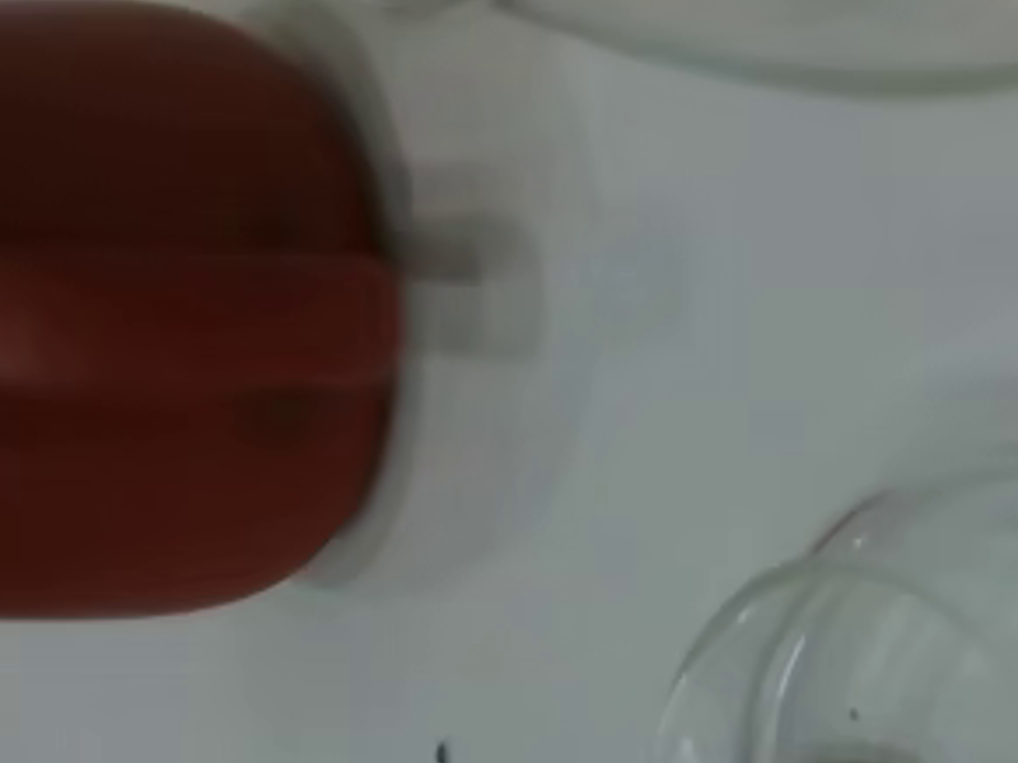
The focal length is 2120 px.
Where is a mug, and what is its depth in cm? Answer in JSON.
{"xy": [33, 309], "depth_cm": 25.7}
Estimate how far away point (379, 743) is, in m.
0.346
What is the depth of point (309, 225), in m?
0.306
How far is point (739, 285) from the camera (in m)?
0.250
